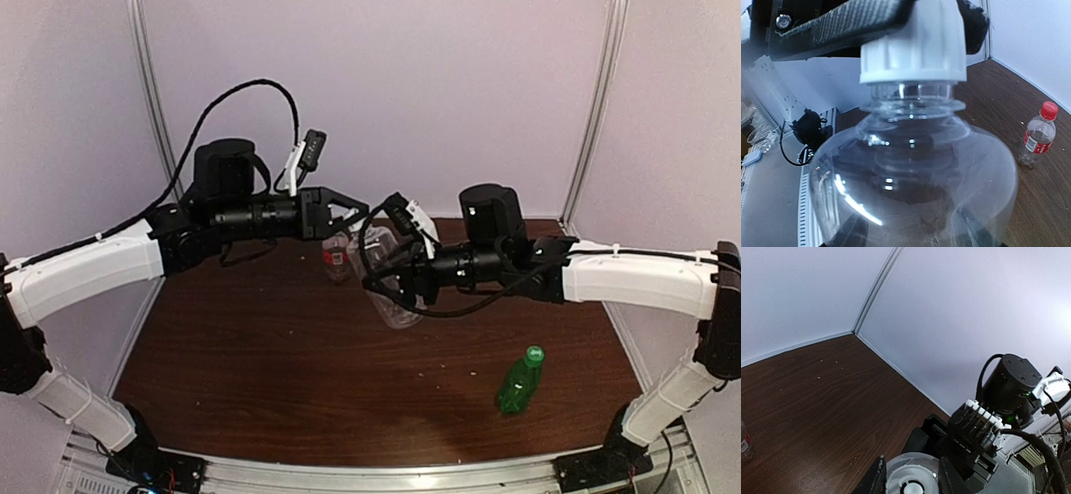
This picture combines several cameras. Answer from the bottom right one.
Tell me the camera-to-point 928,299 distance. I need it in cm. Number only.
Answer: 66.1
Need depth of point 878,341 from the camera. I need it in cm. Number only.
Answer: 82.8
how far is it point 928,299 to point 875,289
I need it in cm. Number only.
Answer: 25.6
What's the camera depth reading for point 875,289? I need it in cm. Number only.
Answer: 72.4
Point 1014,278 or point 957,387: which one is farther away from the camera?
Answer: point 957,387
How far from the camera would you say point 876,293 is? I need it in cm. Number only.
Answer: 73.9
